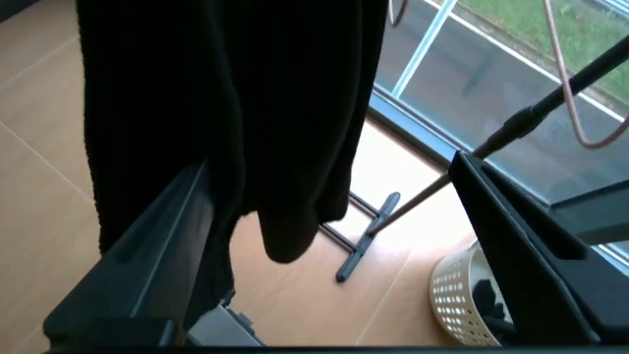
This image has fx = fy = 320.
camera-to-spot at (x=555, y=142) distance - 1.04 m
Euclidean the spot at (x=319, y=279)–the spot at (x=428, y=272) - 0.41 m
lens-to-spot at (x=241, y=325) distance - 0.80 m
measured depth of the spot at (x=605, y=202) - 0.96 m
